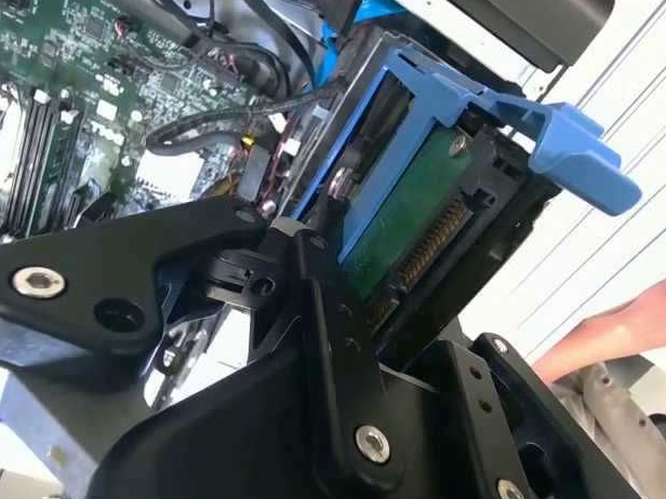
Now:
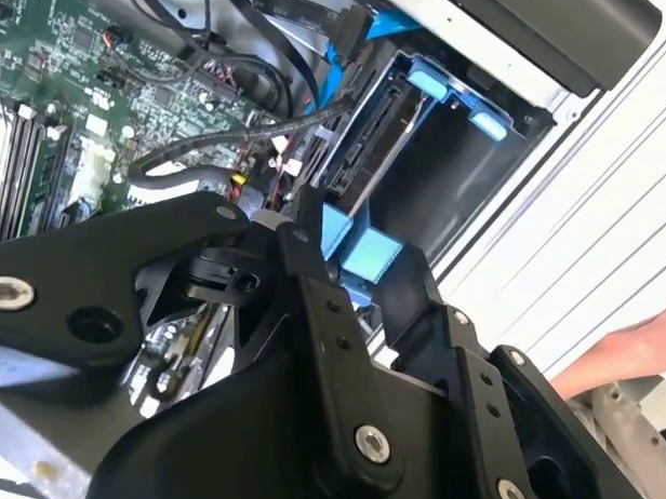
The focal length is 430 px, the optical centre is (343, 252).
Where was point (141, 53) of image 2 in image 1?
[149, 41]
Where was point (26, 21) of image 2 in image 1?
[42, 11]
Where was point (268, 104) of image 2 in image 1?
[268, 90]
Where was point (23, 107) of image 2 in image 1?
[38, 92]
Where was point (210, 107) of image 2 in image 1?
[213, 93]
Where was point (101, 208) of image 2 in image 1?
[110, 190]
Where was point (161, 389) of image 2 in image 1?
[166, 364]
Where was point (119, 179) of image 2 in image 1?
[127, 162]
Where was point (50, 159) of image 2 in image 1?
[63, 141]
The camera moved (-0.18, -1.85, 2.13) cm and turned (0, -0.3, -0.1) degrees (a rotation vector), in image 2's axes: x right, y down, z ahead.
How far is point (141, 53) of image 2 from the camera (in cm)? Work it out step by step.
Match in image 1: (149, 41)
Lens distortion: small
Corrected for the turn = (149, 41) rotated by (0, 0.3, 0.1) degrees = (152, 41)
Shift in y = 41 - 53 = -12 px
Pixels from centre = 41 - 252 = -211 px
Depth = (focal length * move down - pixels from centre * move ahead) / shift = (430 * (-1.85) - (-211) * 2.13) / (-12) = (-795.5 - (-449.43)) / (-12) = -346.07 / (-12) = 28.8 cm
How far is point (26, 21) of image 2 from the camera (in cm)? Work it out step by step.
Match in image 1: (42, 11)
Lens distortion: small
Corrected for the turn = (42, 11) rotated by (0, 0.3, 0.1) degrees = (46, 11)
Shift in x = 46 - 26 = 20 px
Pixels from centre = 46 - 343 = -297 px
Depth = (focal length * move right - pixels from centre * move ahead) / shift = (430 * (-0.18) - (-297) * 2.13) / 20 = (-77.4 - (-632.61)) / 20 = 555.21 / 20 = 27.8 cm
